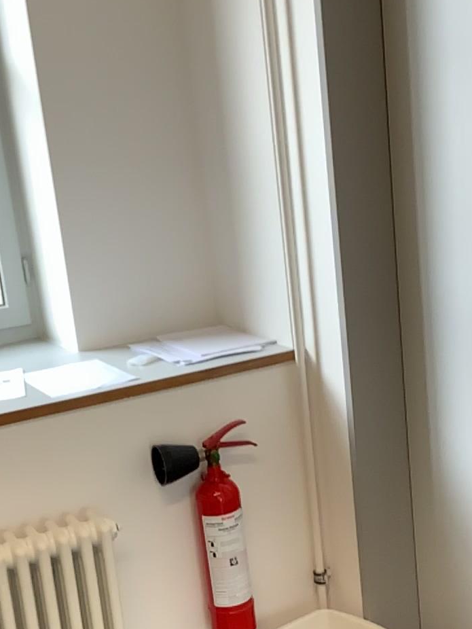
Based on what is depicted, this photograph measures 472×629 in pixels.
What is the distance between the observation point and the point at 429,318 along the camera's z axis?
239 centimetres

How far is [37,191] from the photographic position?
2.87 meters

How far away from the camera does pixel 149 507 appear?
2.54 m

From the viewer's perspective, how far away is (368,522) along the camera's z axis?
2527 mm

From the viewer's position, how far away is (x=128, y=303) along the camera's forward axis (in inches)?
117

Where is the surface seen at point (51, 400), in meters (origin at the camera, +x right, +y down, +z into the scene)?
(-0.41, 0.19, 2.42)

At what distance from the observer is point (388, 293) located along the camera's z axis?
244cm

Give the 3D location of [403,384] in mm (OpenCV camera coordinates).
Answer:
(382, 160, 2468)

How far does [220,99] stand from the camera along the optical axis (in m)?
2.78

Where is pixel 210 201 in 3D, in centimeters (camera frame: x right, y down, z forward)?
(-7, -30, 292)

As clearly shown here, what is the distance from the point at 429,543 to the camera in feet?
8.24

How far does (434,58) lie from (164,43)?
928 mm

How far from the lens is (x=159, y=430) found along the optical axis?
100 inches
